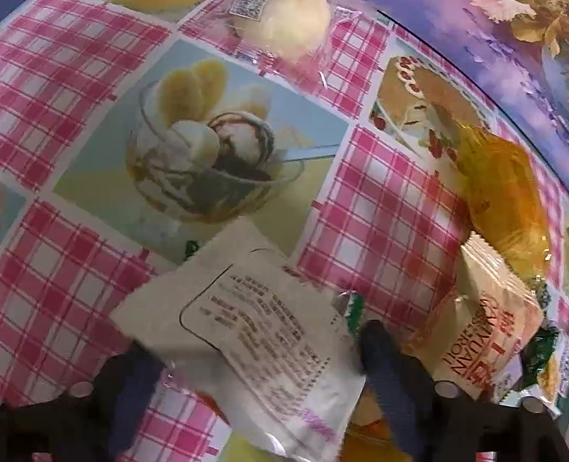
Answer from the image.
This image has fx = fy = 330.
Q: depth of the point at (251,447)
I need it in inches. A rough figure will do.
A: 5 inches
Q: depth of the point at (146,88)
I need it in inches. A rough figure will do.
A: 6 inches
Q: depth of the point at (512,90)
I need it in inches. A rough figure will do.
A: 9 inches
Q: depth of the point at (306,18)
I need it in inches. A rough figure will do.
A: 6 inches
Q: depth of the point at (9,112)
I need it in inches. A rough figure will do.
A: 5 inches
